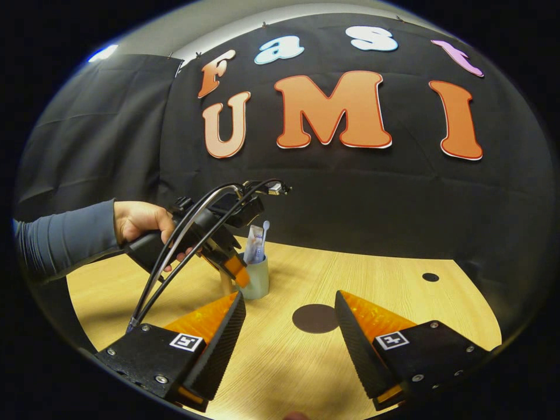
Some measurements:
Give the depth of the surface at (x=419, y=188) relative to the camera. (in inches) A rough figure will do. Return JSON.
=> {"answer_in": 16}
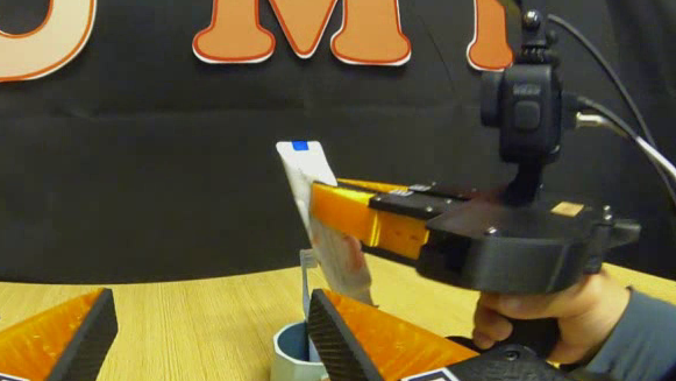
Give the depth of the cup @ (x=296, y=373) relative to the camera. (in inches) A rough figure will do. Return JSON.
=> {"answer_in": 12}
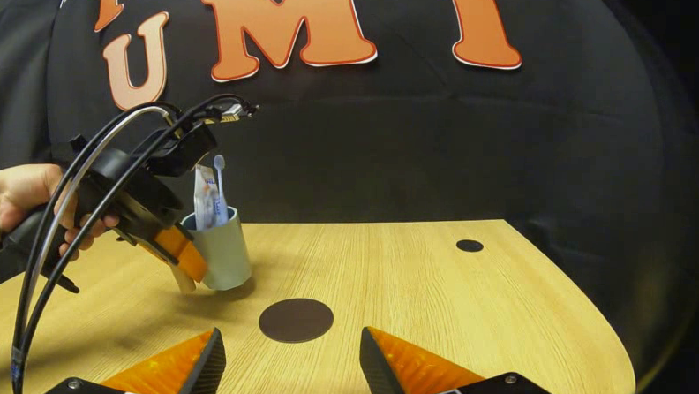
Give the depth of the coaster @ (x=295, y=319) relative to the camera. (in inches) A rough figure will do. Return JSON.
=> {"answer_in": 12}
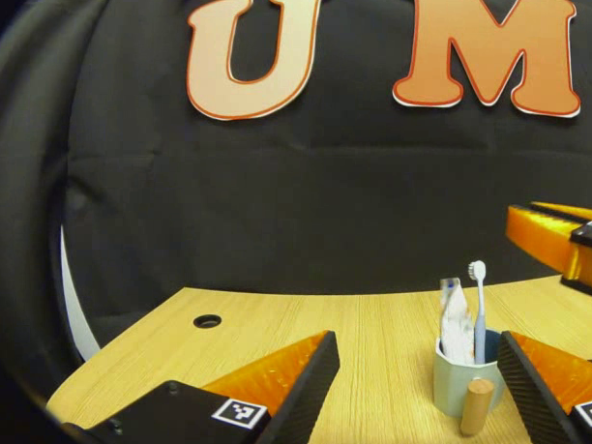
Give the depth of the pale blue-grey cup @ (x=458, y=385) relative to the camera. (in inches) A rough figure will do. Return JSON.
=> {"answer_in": 10}
